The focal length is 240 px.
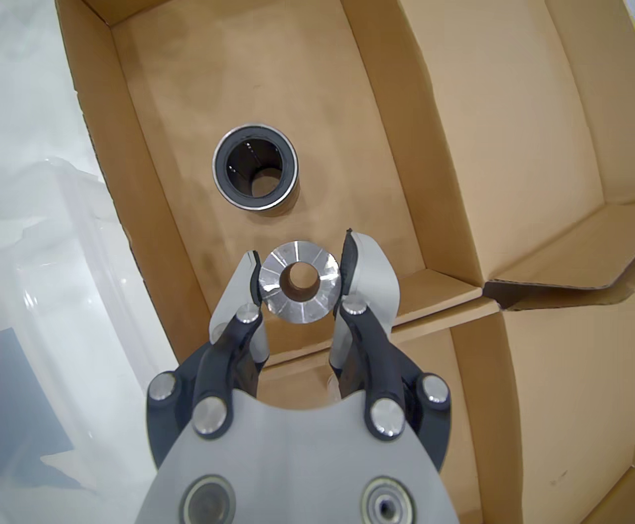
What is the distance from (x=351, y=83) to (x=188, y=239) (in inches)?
7.75

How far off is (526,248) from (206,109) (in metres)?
0.280

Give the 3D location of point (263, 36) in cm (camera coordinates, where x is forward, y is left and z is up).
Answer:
(19.2, 3.9, 18.4)

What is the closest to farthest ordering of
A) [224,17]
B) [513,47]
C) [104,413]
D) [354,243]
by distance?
1. [354,243]
2. [513,47]
3. [224,17]
4. [104,413]

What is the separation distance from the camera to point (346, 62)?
0.639 ft

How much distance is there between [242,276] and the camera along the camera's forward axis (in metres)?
0.104

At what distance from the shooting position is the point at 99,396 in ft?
0.759

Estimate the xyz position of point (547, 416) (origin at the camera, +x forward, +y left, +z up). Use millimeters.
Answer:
(166, -191, -130)

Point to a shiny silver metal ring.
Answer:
[318, 290]

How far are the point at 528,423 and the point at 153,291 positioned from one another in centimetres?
29.2

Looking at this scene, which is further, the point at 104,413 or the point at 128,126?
the point at 104,413

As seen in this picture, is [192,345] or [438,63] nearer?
[438,63]

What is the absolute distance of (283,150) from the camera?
0.138 meters

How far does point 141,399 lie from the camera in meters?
0.231

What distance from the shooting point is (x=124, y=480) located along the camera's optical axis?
242mm

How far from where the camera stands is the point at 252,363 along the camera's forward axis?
0.087 m

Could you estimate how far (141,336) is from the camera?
0.736 ft

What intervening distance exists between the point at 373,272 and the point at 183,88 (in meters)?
0.227

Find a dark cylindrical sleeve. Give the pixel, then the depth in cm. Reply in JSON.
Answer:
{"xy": [255, 165], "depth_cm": 18.5}
